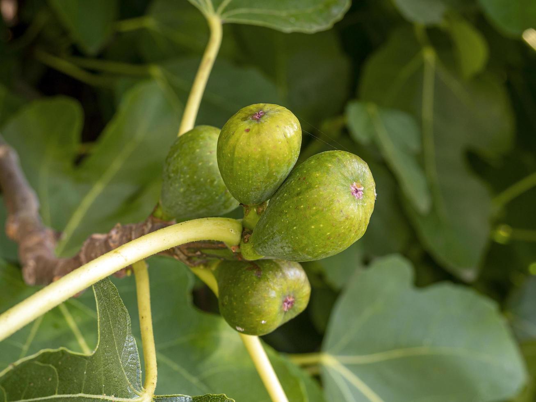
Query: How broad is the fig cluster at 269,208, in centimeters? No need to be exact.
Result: 7 centimeters
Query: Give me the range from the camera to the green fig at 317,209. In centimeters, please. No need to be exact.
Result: 25 centimeters
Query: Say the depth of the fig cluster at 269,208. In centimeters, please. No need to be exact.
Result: 27 centimeters
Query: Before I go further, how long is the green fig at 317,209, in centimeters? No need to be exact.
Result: 5 centimeters
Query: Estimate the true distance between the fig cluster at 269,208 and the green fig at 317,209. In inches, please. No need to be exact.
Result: 1 inch
